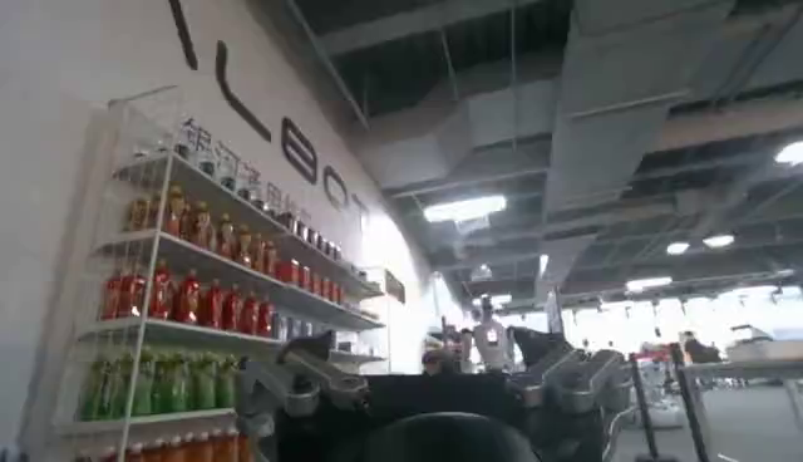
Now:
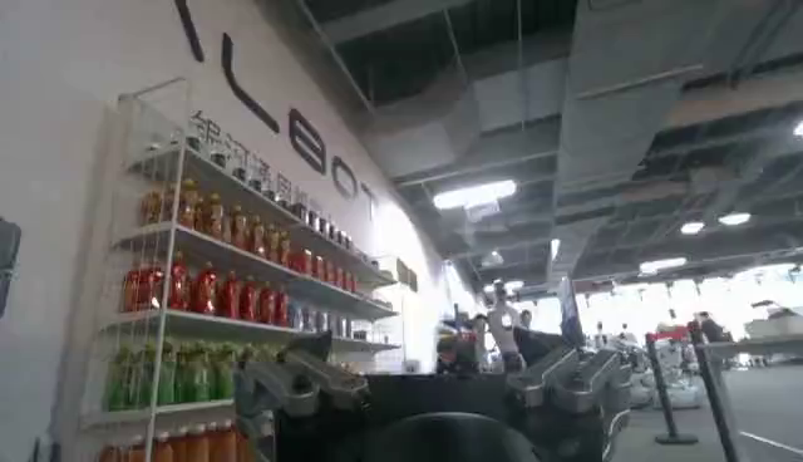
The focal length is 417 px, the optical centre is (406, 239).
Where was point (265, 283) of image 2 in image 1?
[249, 292]
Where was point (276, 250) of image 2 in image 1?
[262, 260]
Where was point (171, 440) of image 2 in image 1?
[145, 451]
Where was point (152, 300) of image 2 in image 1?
[132, 308]
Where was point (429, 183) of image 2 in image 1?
[420, 196]
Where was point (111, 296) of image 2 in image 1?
[89, 303]
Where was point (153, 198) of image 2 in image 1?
[138, 205]
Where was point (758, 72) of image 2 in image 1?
[742, 99]
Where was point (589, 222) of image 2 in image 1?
[577, 239]
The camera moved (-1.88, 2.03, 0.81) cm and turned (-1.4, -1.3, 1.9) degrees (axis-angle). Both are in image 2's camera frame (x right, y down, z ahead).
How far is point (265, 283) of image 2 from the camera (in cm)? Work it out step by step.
Match in image 1: (249, 292)
Lens distortion: small
Without the rotation = (249, 292) rotated by (1.4, 1.3, -1.9) degrees = (262, 286)
Shift in x = 262 - 265 = -3 px, too small to triangulate
Estimated depth ≈ 220.4 cm
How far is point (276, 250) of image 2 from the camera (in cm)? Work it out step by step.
Match in image 1: (262, 260)
Lens distortion: small
Without the rotation = (262, 260) rotated by (1.4, 1.3, -1.9) degrees = (273, 254)
Shift in y = 254 - 250 = 4 px, too small to triangulate
Estimated depth ≈ 220.9 cm
